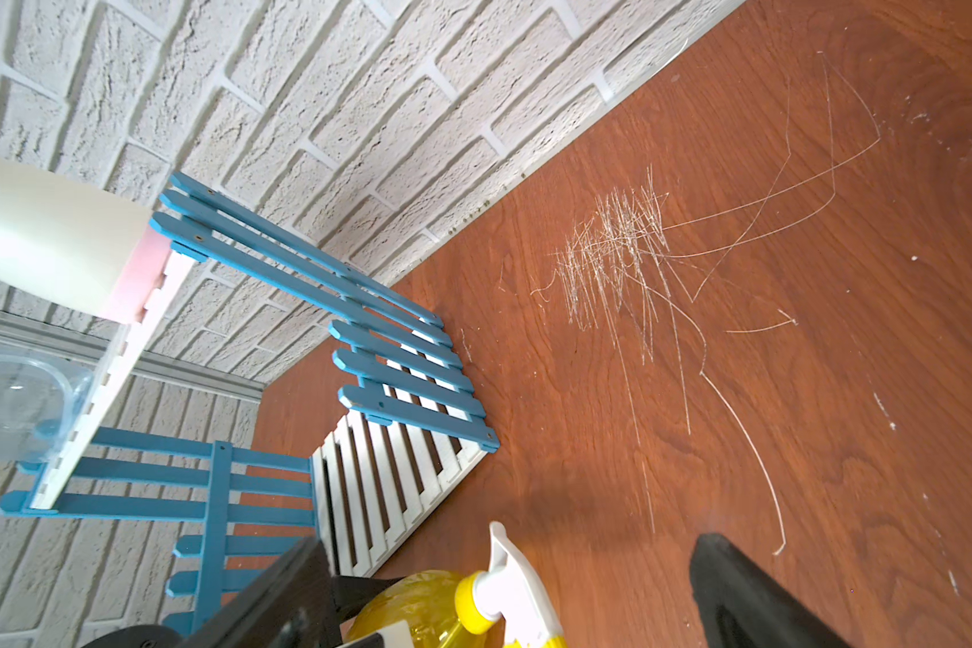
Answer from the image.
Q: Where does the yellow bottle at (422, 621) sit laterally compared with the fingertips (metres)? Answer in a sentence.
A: For the fingers to line up with the yellow bottle at (422, 621), the hand should shift 0.065 metres to the left.
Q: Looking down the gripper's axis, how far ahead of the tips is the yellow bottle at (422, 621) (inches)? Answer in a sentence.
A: The approach-axis offset between the TCP and the yellow bottle at (422, 621) is 3.9 inches.
